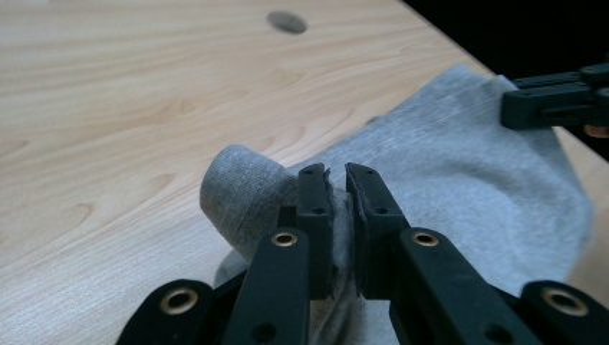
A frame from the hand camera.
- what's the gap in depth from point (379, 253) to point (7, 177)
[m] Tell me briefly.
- By about 0.11 m.
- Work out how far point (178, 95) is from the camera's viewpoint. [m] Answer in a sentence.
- It's 0.26 m away.
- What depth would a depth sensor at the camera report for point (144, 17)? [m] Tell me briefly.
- Roughly 0.31 m.
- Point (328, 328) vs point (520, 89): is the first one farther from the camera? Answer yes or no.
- no
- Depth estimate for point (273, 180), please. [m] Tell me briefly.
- About 0.11 m from the camera.
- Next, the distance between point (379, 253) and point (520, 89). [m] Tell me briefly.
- Roughly 0.17 m.
